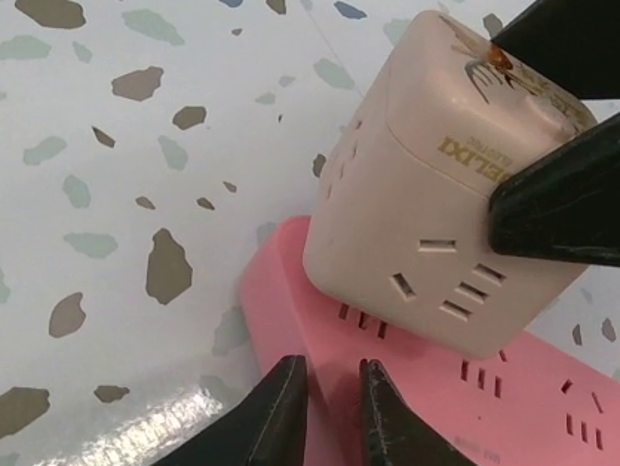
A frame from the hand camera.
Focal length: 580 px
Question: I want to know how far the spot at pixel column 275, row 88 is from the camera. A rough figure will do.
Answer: 24 centimeters.

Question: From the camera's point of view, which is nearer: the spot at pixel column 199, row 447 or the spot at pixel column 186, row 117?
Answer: The spot at pixel column 199, row 447.

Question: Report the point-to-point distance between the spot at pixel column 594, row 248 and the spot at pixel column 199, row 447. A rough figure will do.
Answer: 8 centimeters.

